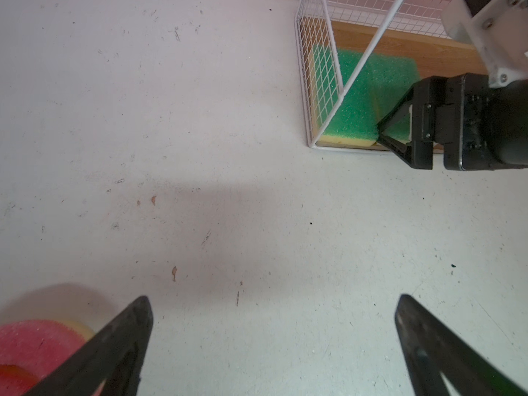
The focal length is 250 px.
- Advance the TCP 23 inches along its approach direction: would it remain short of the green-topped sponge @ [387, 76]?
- No.
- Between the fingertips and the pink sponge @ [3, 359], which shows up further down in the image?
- The pink sponge @ [3, 359].
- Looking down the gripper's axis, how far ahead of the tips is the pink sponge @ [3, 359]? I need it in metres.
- 0.018 metres.
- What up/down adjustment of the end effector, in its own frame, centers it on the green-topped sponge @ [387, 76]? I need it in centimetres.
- 4.8 centimetres up.
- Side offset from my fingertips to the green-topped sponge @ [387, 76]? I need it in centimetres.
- 14.0 centimetres right.
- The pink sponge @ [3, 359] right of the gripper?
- No.
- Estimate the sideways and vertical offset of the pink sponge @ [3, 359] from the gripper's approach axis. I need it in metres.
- 0.152 metres left; 0.065 metres down.
